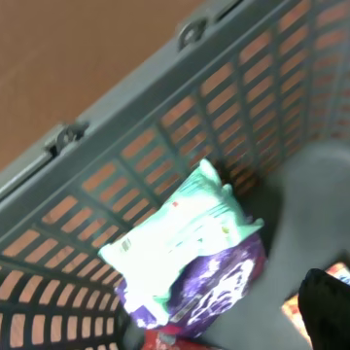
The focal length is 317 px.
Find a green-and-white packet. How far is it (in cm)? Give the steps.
Location: (178, 233)
Edges: (129, 289), (233, 197)
Apparent size = √((233 − 129)² + (289 − 197)²) = 139 px
True size ≈ 11.2 cm
Depth = focal length × true size ÷ apparent size = 317 × 11.2 ÷ 139 = 25.5 cm
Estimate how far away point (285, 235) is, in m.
0.359
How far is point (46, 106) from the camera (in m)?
0.388
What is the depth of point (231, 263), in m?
0.267
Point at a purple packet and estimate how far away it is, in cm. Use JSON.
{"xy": [217, 283], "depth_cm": 27.2}
